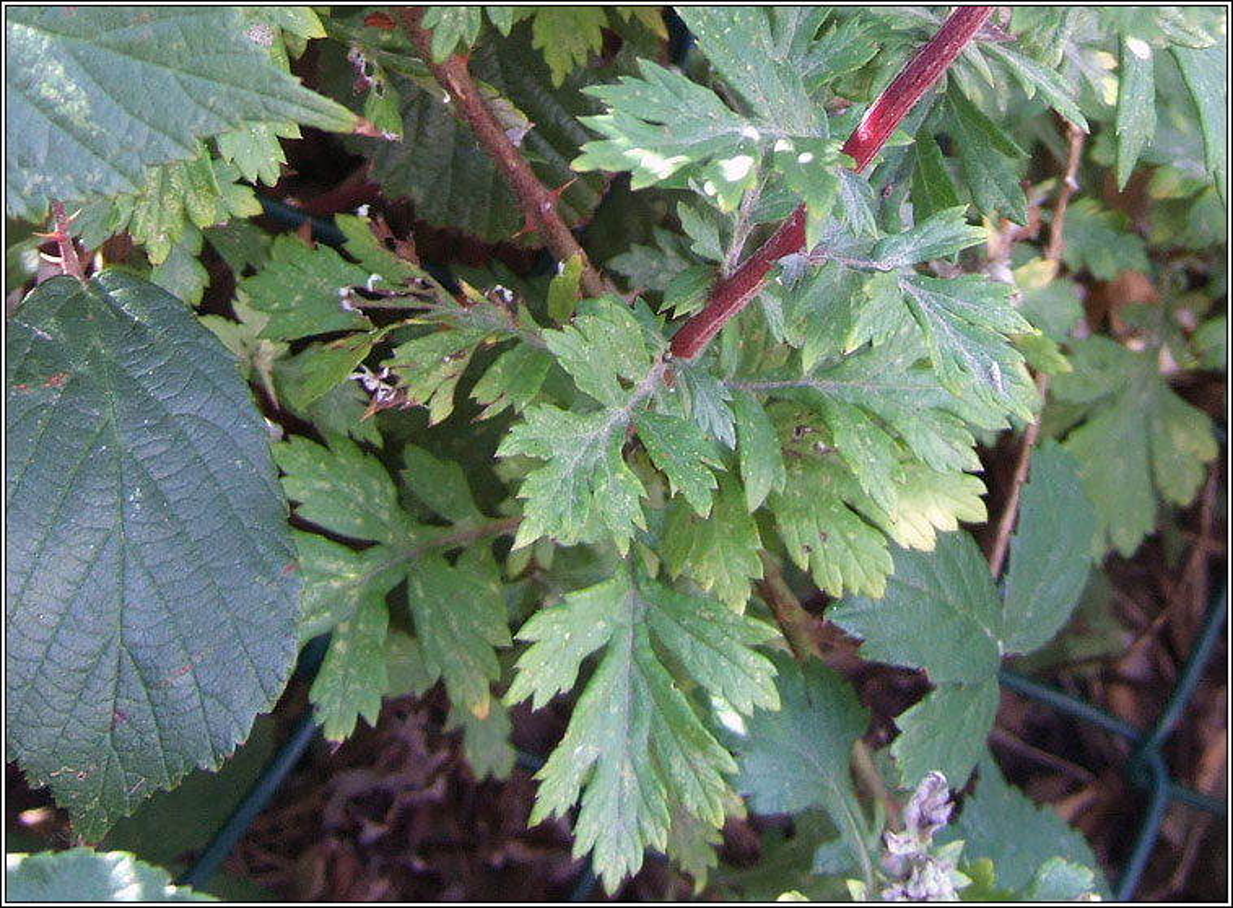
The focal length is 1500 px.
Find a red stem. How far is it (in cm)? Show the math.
Pixel: (859, 153)
Opposite edges: (680, 355), (980, 7)
Apparent size = sqrt((980 - 680)^2 + (355 - 7)^2) = 459 px
Physical size: about 6.3 cm
Distance from the camera = focal length * physical size / apparent size = 1500 * 6.3 / 459 = 20.6 cm
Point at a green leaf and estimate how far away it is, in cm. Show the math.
Pixel: (132, 95)
Opposite edges: (8, 117), (353, 114)
Apparent size = sqrt((353 - 8)^2 + (117 - 114)^2) = 345 px
Physical size: about 4.2 cm
Distance from the camera = focal length * physical size / apparent size = 1500 * 4.2 / 345 = 18.3 cm
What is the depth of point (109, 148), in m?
0.184
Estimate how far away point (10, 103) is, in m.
0.183
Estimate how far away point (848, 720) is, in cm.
29.9
